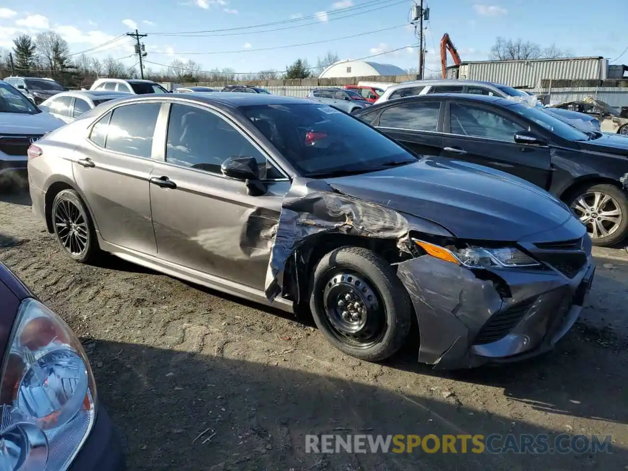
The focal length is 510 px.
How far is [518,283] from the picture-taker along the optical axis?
2713 millimetres

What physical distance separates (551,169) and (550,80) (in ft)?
92.4

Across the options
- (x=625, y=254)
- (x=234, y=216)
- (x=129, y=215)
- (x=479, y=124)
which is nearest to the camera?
(x=234, y=216)

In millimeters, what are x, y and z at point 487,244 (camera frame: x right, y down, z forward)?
(946, 49, 2770)

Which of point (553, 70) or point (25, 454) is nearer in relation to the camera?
point (25, 454)

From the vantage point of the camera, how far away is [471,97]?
21.3ft

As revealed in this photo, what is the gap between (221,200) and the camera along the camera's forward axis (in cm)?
355

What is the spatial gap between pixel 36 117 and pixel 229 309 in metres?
6.65

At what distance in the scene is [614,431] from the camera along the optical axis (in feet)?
8.52

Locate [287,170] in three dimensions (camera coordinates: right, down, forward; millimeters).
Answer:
(-176, -435, 3402)

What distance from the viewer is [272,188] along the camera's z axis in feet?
11.1

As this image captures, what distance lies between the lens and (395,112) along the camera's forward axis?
23.0 feet

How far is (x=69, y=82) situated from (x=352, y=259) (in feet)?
228

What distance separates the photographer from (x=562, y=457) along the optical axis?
96.3 inches

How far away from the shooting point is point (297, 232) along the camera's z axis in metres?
3.22

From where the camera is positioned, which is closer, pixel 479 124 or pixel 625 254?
pixel 625 254

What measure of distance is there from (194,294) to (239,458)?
208cm

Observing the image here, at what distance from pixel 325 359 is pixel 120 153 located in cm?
249

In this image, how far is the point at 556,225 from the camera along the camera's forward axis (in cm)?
305

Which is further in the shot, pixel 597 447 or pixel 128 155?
pixel 128 155

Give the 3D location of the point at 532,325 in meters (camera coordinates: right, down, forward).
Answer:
(1.20, 0.49, 2.79)

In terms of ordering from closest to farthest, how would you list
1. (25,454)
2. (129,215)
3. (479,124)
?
(25,454) → (129,215) → (479,124)

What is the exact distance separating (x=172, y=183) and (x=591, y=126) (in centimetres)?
801
